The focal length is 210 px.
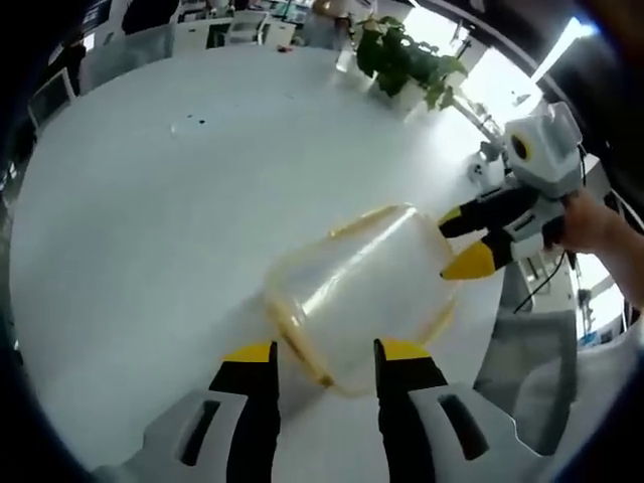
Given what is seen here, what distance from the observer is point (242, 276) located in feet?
0.62

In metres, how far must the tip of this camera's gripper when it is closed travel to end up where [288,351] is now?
0.07

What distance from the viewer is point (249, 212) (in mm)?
222

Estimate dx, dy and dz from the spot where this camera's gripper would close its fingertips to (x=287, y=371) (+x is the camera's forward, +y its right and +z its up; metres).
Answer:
(0.037, -0.033, -0.063)

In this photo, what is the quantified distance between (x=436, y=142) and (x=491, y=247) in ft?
1.79

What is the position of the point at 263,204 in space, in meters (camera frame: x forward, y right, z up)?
(0.233, -0.073, 0.043)

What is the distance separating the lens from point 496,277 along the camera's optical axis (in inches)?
13.54

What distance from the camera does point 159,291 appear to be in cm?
15.1

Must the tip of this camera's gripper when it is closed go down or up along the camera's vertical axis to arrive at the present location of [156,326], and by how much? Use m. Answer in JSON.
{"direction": "down", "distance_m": 0.025}

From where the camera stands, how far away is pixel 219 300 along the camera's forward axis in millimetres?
171

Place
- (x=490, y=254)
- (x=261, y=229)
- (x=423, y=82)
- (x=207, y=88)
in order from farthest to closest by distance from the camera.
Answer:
1. (x=423, y=82)
2. (x=207, y=88)
3. (x=261, y=229)
4. (x=490, y=254)

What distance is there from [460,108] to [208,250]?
13.939 feet

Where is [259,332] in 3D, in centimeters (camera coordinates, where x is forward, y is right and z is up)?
(17.1, -6.0, -7.9)

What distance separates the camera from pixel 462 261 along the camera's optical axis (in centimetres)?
15.1

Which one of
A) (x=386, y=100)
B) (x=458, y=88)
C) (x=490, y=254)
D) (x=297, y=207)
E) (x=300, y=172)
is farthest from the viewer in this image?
(x=458, y=88)

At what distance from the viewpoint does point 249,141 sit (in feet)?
0.90

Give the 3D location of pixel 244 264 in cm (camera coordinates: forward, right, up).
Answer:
(19.5, -8.0, -2.1)

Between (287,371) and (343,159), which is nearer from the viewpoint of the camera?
(287,371)

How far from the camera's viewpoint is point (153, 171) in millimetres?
198

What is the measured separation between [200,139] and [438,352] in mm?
439

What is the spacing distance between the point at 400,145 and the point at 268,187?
1.096 feet

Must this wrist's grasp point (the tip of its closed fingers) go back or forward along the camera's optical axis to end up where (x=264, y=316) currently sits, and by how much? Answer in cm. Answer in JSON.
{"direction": "forward", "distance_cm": 5.5}

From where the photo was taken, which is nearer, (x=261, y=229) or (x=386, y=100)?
(x=261, y=229)

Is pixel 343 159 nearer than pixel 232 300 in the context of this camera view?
No

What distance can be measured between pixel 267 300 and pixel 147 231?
0.499 ft

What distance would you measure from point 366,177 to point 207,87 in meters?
0.41

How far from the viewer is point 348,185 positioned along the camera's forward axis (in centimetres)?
29.6
